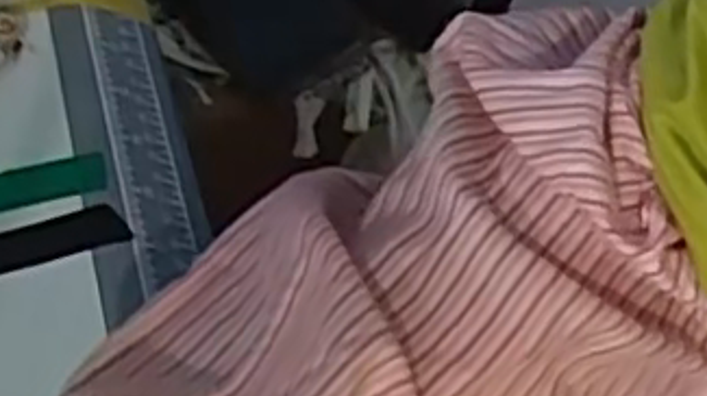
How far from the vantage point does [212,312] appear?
1.140ft

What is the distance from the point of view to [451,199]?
33.8cm

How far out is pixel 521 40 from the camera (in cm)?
37.3

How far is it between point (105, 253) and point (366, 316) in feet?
0.425

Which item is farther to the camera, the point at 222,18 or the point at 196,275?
the point at 222,18

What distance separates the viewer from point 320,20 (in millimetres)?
844

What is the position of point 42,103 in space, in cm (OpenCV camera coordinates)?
(-11.3, -3.4, 45.7)

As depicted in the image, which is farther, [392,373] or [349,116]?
[349,116]

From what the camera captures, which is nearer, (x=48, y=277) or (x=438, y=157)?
(x=438, y=157)

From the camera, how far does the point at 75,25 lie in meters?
0.496

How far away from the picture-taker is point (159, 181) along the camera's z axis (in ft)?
1.489

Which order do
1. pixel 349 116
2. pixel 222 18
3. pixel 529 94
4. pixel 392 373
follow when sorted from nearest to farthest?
pixel 392 373 → pixel 529 94 → pixel 349 116 → pixel 222 18

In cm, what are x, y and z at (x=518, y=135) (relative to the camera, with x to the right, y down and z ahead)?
(4.5, -1.7, 34.7)

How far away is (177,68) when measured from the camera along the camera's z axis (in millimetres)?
730

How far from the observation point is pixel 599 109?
33.7 centimetres

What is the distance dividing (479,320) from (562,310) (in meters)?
0.021

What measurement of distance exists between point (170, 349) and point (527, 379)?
95 mm

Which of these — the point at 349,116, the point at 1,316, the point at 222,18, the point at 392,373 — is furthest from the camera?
the point at 222,18

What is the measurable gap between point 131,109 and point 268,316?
160 mm

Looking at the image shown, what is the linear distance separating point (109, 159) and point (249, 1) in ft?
1.372

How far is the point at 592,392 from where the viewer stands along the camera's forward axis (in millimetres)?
349

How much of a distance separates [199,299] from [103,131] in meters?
0.124

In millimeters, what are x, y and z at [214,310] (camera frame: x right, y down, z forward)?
(-38, 31, 349)
